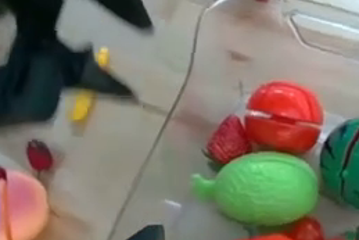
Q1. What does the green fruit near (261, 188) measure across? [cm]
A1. I'd estimate 4.6 centimetres.

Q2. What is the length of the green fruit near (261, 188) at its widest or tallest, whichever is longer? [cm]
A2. close to 8.5 centimetres

